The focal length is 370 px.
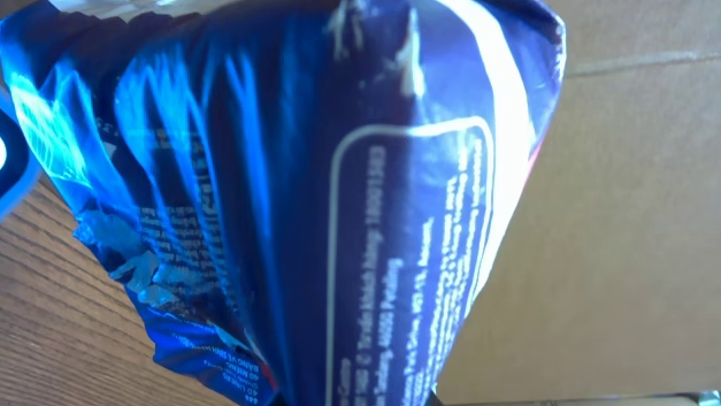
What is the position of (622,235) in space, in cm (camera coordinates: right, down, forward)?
(21.8, 2.7, 31.1)

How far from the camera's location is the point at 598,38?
19.1 centimetres

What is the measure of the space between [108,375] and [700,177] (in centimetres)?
43.3

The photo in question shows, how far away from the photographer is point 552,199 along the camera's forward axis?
0.28 meters

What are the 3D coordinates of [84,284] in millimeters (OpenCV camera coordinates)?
(-183, 54, 242)

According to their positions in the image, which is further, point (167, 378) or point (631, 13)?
point (167, 378)

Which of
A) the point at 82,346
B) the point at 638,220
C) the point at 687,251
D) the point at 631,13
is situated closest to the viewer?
the point at 631,13

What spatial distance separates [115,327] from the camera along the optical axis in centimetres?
26.2

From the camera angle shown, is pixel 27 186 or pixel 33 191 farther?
pixel 33 191

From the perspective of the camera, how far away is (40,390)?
20.6 centimetres

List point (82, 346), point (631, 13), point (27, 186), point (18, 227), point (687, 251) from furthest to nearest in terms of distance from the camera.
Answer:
point (687, 251) > point (82, 346) > point (18, 227) > point (631, 13) > point (27, 186)

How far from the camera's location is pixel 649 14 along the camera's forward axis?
0.601 feet

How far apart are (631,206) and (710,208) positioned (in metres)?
0.06

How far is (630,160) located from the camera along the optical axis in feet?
0.83

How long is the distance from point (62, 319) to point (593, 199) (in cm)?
37.0

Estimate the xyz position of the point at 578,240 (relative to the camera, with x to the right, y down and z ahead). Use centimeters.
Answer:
(18.5, 3.2, 31.7)

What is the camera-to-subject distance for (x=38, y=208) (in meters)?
0.22

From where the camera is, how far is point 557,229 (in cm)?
30.6

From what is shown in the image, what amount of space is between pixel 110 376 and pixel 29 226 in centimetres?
11.5

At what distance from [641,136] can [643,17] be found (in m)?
0.08

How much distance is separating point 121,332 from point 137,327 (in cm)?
1.7

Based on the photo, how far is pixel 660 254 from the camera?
1.074 feet

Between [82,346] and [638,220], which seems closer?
[82,346]
